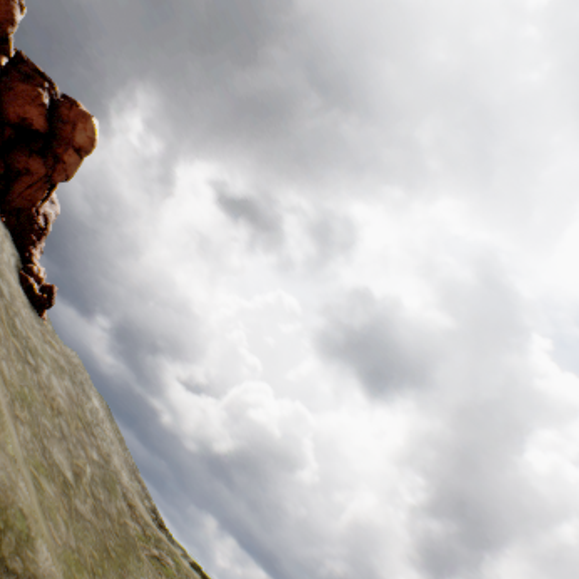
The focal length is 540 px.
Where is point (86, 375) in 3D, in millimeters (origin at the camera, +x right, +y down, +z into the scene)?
(-21844, 8544, 56951)

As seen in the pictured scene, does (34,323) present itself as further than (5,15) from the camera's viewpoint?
Yes

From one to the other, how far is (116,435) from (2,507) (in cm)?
5857

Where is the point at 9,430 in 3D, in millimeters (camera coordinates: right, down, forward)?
(-8575, 4105, 16364)

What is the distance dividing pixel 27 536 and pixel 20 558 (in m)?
0.66

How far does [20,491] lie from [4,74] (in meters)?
23.6

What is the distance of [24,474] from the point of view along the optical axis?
1639cm

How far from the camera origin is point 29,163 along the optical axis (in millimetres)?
28393

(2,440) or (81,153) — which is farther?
(81,153)

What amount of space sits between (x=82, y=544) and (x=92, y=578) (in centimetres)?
118

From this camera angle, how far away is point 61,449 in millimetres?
23492

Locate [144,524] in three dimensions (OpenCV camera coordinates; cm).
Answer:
(-1178, 1788, 4477)

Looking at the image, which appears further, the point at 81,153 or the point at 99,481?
the point at 81,153

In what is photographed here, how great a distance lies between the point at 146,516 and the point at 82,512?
28.9 m

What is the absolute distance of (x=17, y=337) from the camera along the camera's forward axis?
23.6 meters

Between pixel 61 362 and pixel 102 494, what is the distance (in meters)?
7.51

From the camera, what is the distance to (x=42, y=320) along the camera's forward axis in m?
30.0

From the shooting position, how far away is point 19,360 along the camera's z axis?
22.7 m

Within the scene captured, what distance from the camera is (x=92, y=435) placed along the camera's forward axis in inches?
1129

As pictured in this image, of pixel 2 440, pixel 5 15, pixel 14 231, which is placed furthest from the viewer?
pixel 14 231

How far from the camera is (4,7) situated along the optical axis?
65.2 feet

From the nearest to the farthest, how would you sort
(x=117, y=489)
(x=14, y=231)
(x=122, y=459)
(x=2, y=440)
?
(x=2, y=440) < (x=117, y=489) < (x=14, y=231) < (x=122, y=459)

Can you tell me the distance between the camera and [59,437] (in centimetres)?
2393
